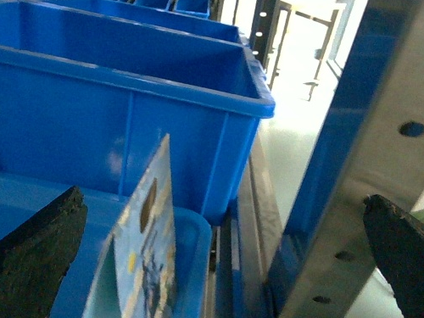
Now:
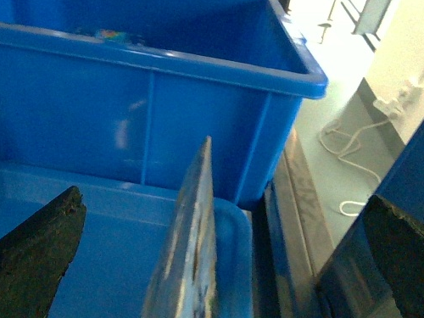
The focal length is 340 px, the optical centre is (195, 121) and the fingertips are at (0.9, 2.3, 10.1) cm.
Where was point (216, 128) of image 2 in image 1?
[186, 145]
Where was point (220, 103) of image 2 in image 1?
[188, 122]
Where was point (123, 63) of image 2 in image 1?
[107, 83]
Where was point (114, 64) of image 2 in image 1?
[101, 85]
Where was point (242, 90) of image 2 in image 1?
[206, 110]
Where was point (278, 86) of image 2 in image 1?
[233, 107]
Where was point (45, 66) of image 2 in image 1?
[44, 85]
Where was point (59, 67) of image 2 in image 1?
[55, 86]
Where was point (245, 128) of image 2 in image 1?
[209, 145]
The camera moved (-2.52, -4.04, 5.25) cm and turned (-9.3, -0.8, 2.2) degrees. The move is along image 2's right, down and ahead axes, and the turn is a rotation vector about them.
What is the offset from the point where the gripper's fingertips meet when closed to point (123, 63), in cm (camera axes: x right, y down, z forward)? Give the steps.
Match in image 1: (107, 83)
Lens distortion: small
With the camera's turn undone = (107, 83) rotated by (9.3, 0.8, -2.2) degrees = (107, 29)
Shift in y = 29 - 63 = -34 px
Pixels from centre = 29 - 121 = -92 px
Depth = (focal length × move down - pixels from centre × move ahead) / shift = (340 × (-4.04) - (-92) × 5.25) / (-34) = (-1373.6 - (-483)) / (-34) = -890.6 / (-34) = 26.2 cm
Right of the camera = (x - centre x) × depth / focal length = (123 - 195) × 26.2 / 340 = -5.5 cm
Down from the camera = (y - centre y) × depth / focal length = (63 - 121) × 26.2 / 340 = -4.5 cm
Offset = (right, down, depth) - fingertips = (-5.5, -4.5, 26.2) - (0.9, 2.3, 10.1) = (-6.4, -6.8, 16.1) cm
Would the fingertips close on that exact spot? no
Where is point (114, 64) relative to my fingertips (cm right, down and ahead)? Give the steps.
Match in image 1: (101, 85)
Lens distortion: small
With the camera's turn undone = (101, 85) rotated by (9.3, 0.8, -2.2) degrees = (101, 32)
Shift in y = 32 - 64 = -32 px
Pixels from centre = 32 - 121 = -89 px
Depth = (focal length × move down - pixels from centre × move ahead) / shift = (340 × (-4.04) - (-89) × 5.25) / (-32) = (-1373.6 - (-467.25)) / (-32) = -906.35 / (-32) = 28.3 cm
Right of the camera = (x - centre x) × depth / focal length = (114 - 195) × 28.3 / 340 = -6.7 cm
Down from the camera = (y - centre y) × depth / focal length = (64 - 121) × 28.3 / 340 = -4.7 cm
Offset = (right, down, depth) - fingertips = (-6.7, -4.7, 28.3) - (0.9, 2.3, 10.1) = (-7.6, -7.0, 18.2) cm
Would the fingertips close on that exact spot? no
